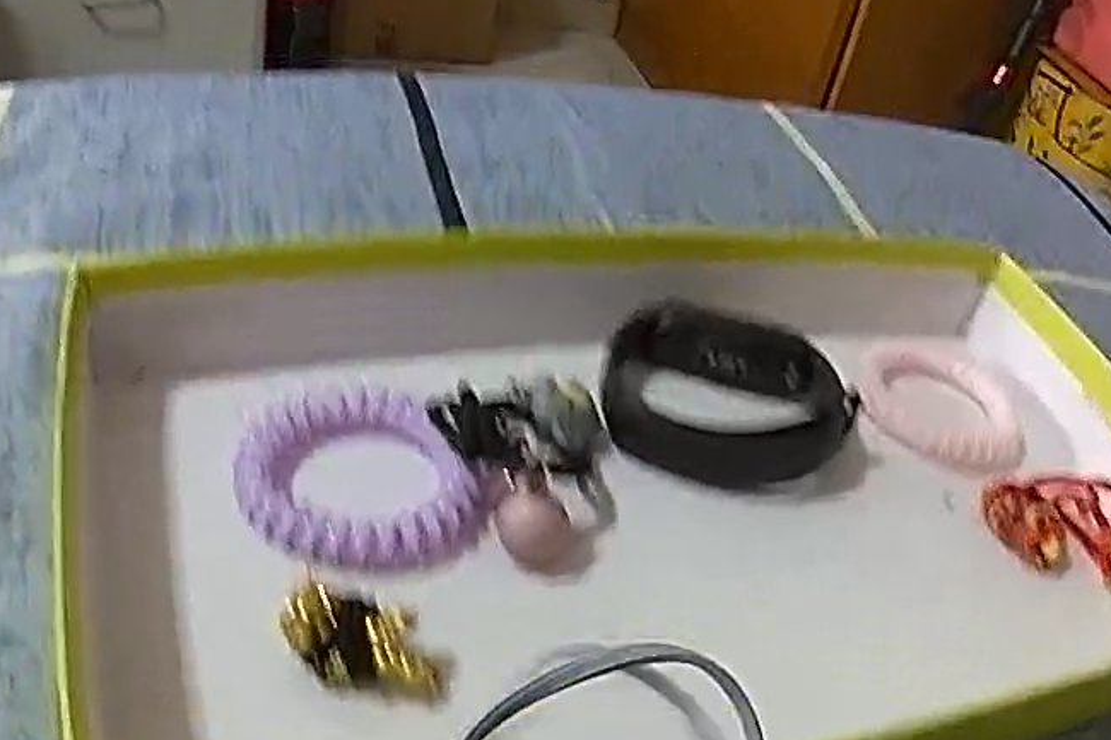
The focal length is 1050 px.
**Question:** where is the gold charm at column 354, row 643 relative to the black wristband at column 696, row 342 in camera left/right, up/down, forward/back terms? [centimeters] Use signs: + is right and down and forward.
**Answer:** (-8.0, +7.0, -7.9)

**Question:** Does the width of the black wristband fall short of 3 cm? Answer yes or no.
**Answer:** no

